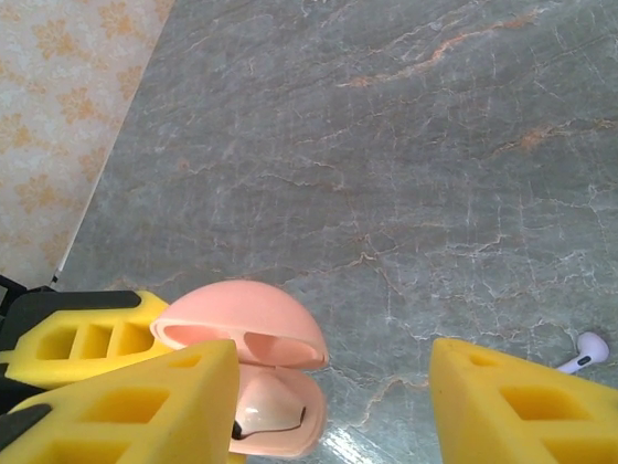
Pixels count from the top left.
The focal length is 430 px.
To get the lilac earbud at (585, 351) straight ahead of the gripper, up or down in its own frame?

In gripper coordinates, pointing straight at the lilac earbud at (585, 351) requires the gripper to move down.

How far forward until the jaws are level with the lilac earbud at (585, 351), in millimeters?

110 millimeters forward.

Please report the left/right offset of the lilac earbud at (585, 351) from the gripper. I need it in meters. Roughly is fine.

0.14 meters right to line up with the lilac earbud at (585, 351).

